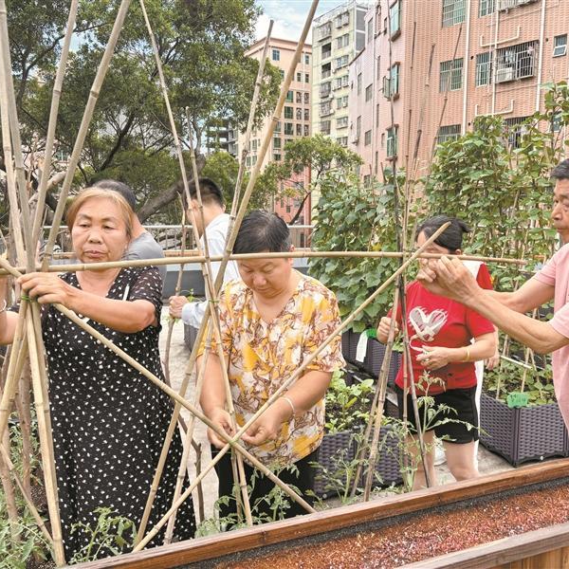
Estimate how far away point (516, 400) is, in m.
3.100
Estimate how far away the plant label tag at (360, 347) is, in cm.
270.6
